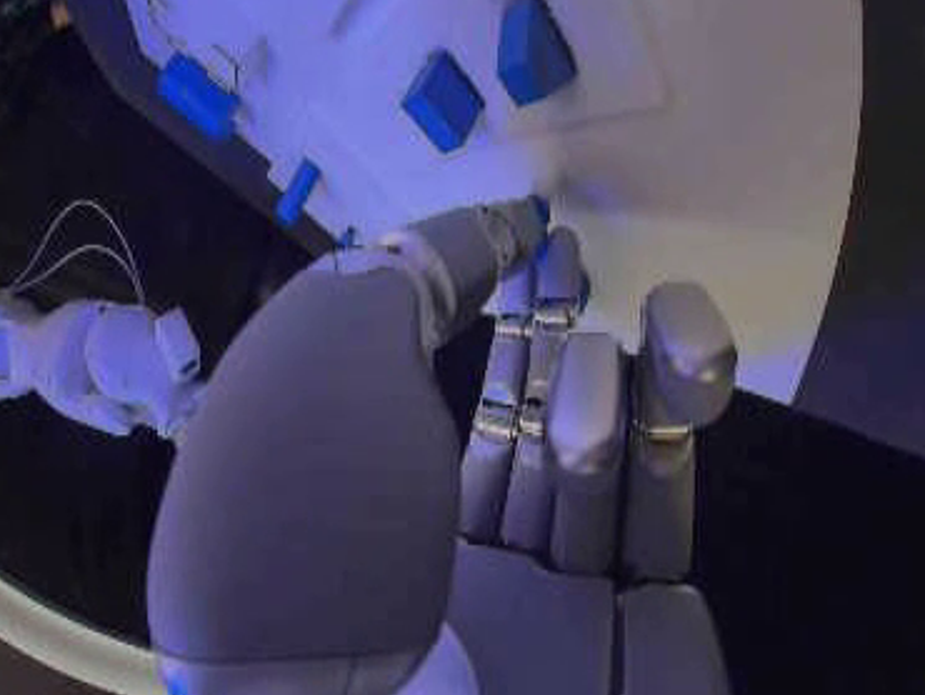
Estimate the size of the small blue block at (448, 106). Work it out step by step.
Real span ≈ 2.3 cm
Edges: (419, 72), (469, 131)
Span in pixels = √((469 - 419)² + (131 - 72)²) = 77 px
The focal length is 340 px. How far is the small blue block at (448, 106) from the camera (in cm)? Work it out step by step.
Depth = focal length · real span / span in pixels = 340 · 2.3 / 77 = 10.2 cm
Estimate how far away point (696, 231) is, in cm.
9.9
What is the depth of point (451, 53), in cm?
9.6
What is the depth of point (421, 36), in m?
0.10
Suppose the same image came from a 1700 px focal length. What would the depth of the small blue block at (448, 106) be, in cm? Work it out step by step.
Depth = focal length · real span / span in pixels = 1700 · 2.3 / 77 = 50.8 cm
